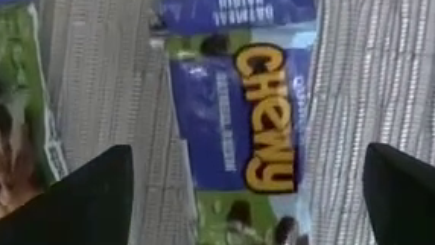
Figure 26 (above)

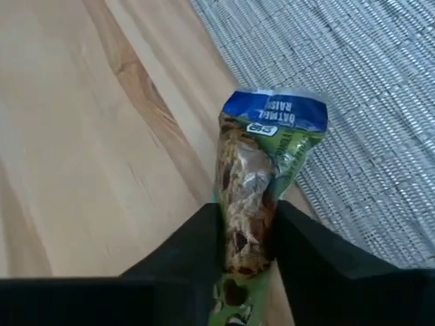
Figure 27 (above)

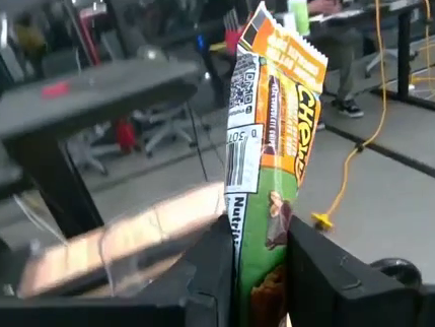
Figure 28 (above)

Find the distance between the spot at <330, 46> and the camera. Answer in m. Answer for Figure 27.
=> 0.108
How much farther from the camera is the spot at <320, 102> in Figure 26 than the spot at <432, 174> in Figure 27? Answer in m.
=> 0.040
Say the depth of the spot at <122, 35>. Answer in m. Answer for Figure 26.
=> 0.129
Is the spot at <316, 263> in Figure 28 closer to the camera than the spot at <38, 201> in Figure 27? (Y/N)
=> Y
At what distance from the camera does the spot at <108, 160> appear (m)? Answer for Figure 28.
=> 2.906
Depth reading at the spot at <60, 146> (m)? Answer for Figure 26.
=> 0.131
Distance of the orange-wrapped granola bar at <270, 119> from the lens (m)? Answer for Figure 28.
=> 0.089
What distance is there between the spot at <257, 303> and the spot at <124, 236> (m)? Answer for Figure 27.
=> 0.061
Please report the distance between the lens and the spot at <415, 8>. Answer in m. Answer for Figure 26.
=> 0.126
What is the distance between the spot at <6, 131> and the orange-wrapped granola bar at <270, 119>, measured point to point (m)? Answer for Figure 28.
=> 0.670
